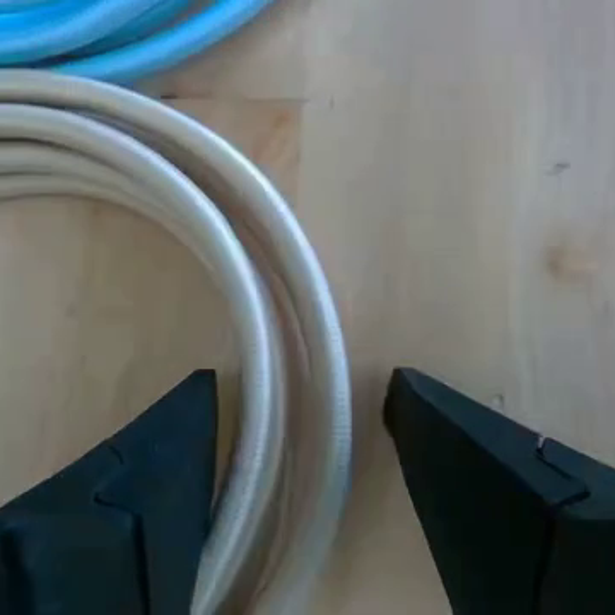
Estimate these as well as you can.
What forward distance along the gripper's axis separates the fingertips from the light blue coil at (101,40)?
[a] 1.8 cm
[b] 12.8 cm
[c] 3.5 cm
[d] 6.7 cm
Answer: [c]
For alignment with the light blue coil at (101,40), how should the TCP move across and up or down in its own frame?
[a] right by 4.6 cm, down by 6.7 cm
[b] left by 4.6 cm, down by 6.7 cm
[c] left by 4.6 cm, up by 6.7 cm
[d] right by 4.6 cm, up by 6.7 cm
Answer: [c]
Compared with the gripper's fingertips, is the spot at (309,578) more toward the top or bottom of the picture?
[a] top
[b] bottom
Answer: [b]
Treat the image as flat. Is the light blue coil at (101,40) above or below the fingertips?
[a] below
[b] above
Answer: [b]
